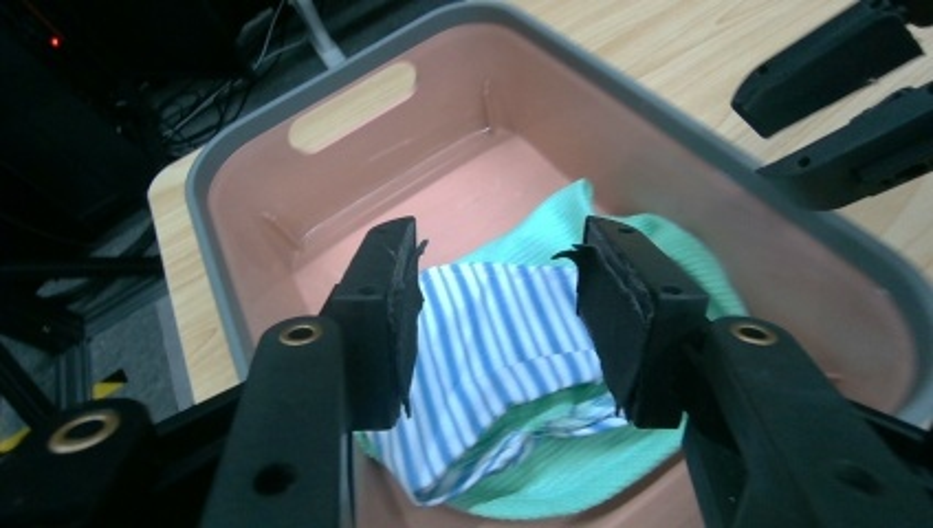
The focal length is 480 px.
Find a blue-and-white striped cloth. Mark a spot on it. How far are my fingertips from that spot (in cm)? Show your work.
Where the fingertips would meet: at (509, 272), depth: about 11.2 cm
Blue-and-white striped cloth: at (507, 350), depth: about 21.2 cm
Ahead = object depth - fingertip depth = 21.2 - 11.2 = 10.0 cm
Right of the fingertips: about 0.8 cm
Down from the fingertips: about 3.6 cm
Distance = sqrt(ahead^2 + right^2 + down^2) = sqrt(10.0^2 + 0.8^2 + 3.6^2) = 10.7 cm
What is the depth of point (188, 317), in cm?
30.7
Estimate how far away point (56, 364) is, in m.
1.153
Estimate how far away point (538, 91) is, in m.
0.269
